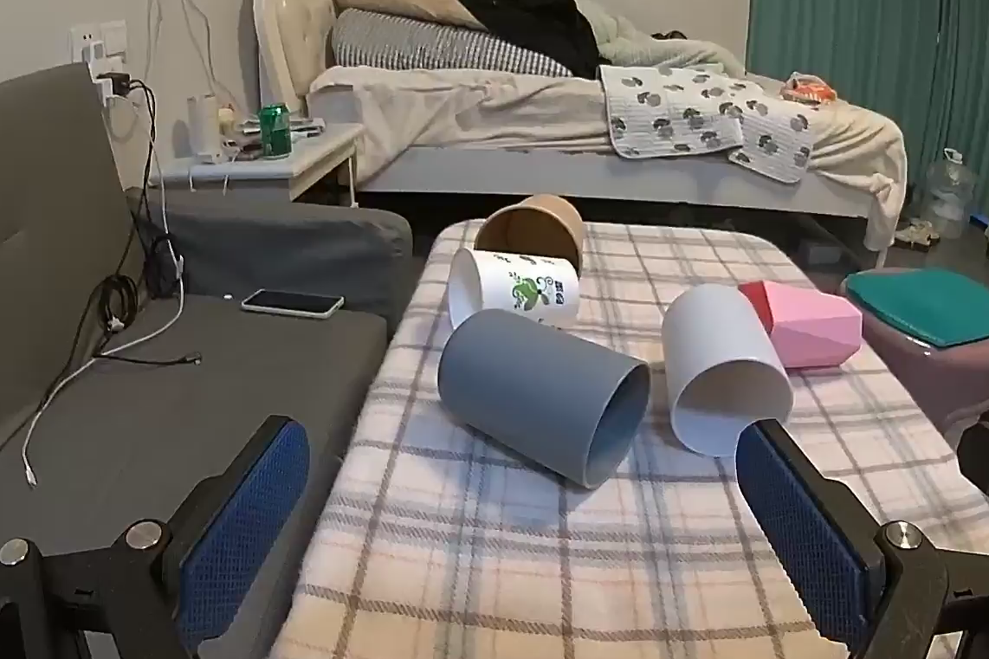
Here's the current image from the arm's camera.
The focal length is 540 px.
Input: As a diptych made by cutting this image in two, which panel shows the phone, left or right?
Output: Left.
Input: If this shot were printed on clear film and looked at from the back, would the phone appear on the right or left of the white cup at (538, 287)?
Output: Right.
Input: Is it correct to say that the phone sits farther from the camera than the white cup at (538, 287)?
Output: Yes.
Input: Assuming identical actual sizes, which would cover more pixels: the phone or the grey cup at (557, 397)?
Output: The grey cup.
